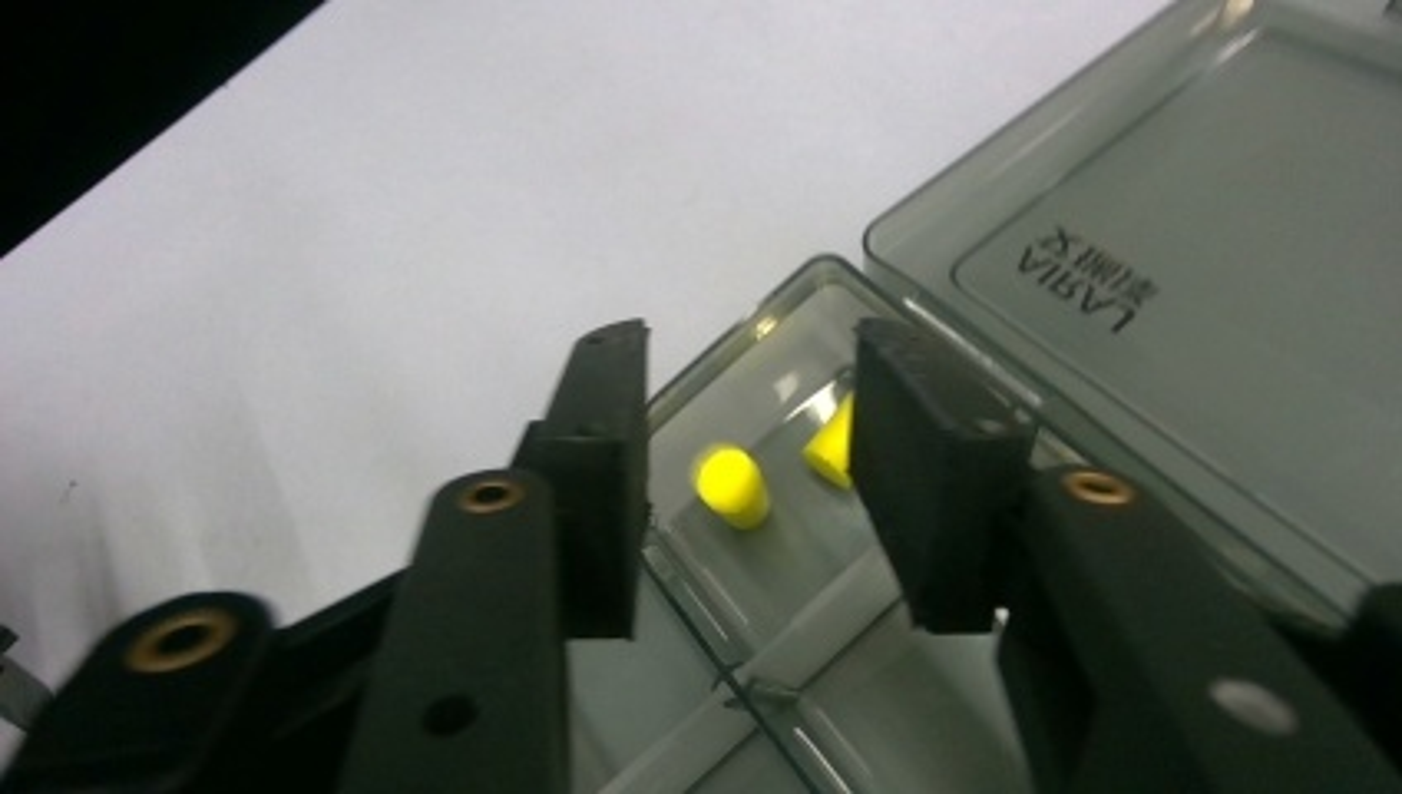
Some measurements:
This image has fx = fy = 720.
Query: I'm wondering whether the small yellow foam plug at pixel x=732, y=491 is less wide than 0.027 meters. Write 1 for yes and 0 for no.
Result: 1
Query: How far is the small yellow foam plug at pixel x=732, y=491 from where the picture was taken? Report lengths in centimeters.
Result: 14.6 centimeters.
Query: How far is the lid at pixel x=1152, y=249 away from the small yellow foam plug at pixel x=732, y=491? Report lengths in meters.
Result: 0.110 meters.
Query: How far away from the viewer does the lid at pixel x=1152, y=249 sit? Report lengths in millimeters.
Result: 162 millimeters.
